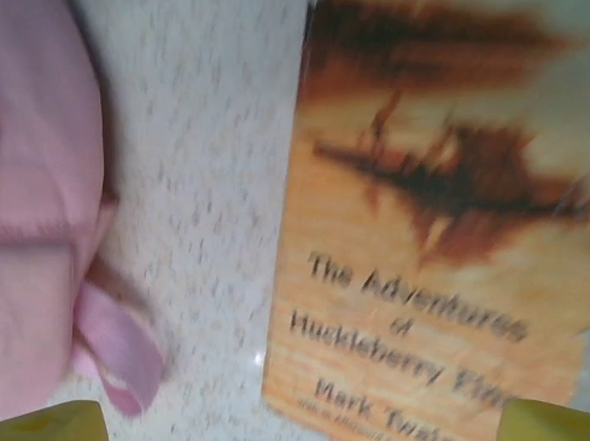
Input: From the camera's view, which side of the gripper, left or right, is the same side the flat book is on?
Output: right
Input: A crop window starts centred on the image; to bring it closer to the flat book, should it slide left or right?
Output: right
